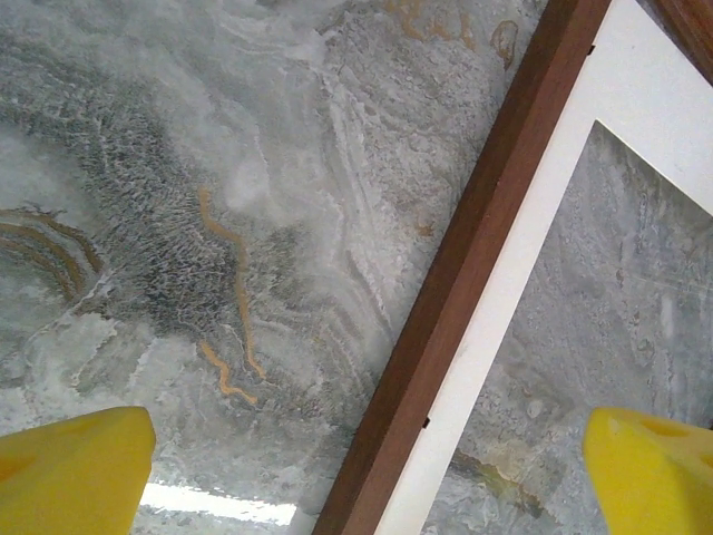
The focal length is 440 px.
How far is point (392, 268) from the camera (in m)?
0.158
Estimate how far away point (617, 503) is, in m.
0.082
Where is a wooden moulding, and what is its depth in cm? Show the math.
Pixel: (560, 45)
Endpoints: (436, 255), (487, 278)
Size in pixels = sqrt((487 - 436)**2 + (278 - 255)**2) = 56 px
Real size ~ 2.0 cm
Depth = focal length * real size / size in pixels = 440 * 2.0 / 56 = 15.7 cm
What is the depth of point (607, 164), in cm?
20.3
